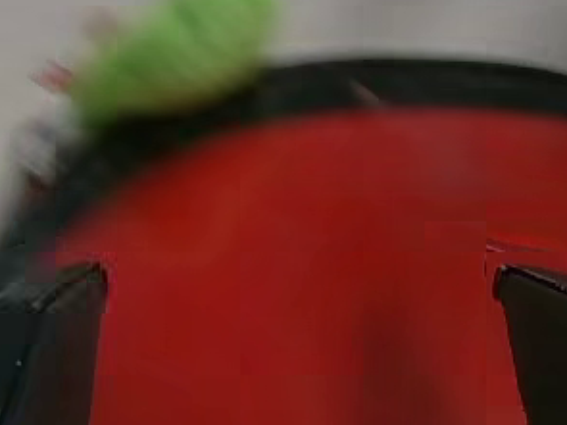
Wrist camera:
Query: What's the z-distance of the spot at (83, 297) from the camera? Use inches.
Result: 3.5 inches
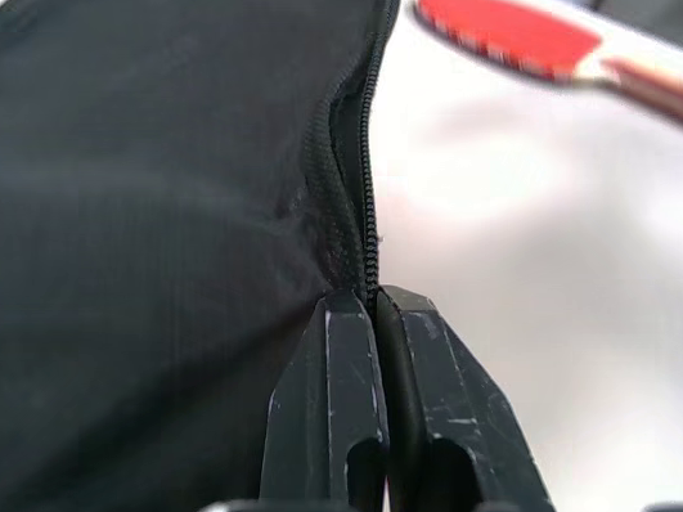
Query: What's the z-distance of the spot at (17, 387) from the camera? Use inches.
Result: 3.7 inches
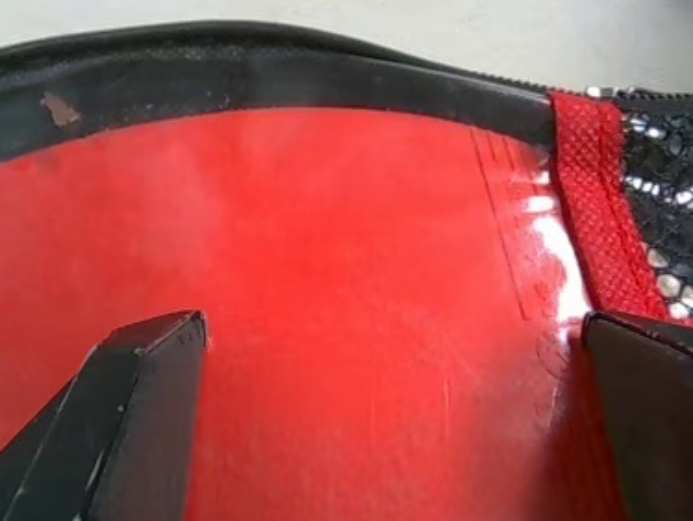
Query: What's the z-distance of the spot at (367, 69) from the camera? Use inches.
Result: 5.0 inches
